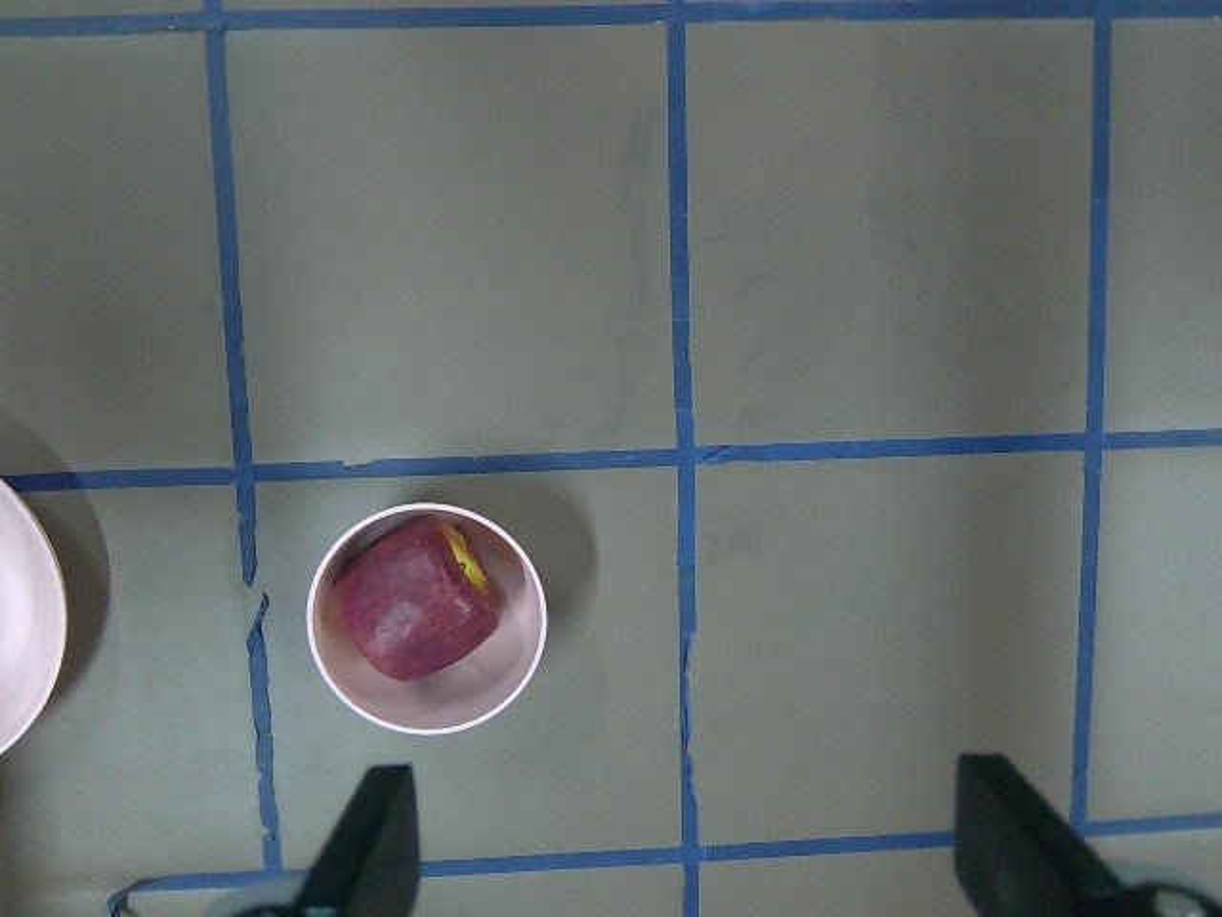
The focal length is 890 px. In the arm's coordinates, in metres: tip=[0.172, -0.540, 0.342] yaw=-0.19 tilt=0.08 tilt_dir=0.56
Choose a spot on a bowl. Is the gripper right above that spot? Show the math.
Bowl: pixel (455, 698)
Going straight down, the gripper lands at: (607, 534)
Gap right in the picture ≈ -0.085 m
Gap up in the picture ≈ -0.084 m
Picture right, in the arm's axes = (cos(yaw), sin(yaw)) = (cos(-0.19), sin(-0.19)) = (0.982, -0.189)
Picture up, in the arm's axes = (-sin(yaw), cos(yaw)) = (0.189, 0.982)
Move = gap right × picture right + gap up × picture up = -0.085 × (0.982, -0.189) + (-0.084) × (0.189, 0.982) = (-0.099, -0.066) m
Goal = tip + move = (0.172, -0.540) + (-0.099, -0.066) = (0.073, -0.606) m
Length of the move = √((-0.099)² + (-0.066)²) = 0.119 m
Lined up (within 0.02 m)? 0.119 ≥ 0.02, so no
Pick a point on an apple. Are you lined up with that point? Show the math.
Apple: pixel (417, 597)
Going straight down, the gripper lands at: (607, 534)
Gap right in the picture ≈ -0.100 m
Gap up in the picture ≈ -0.024 m
Picture right, in the arm's axes = (cos(yaw), sin(yaw)) = (cos(-0.19), sin(-0.19)) = (0.982, -0.189)
Picture up, in the arm's axes = (-sin(yaw), cos(yaw)) = (0.189, 0.982)
Move = gap right × picture right + gap up × picture up = -0.100 × (0.982, -0.189) + (-0.024) × (0.189, 0.982) = (-0.103, -0.005) m
Goal = tip + move = (0.172, -0.540) + (-0.103, -0.005) = (0.069, -0.545) m
Length of the move = √((-0.103)² + (-0.005)²) = 0.103 m
Lined up (within 0.02 m)? 0.103 ≥ 0.02, so no
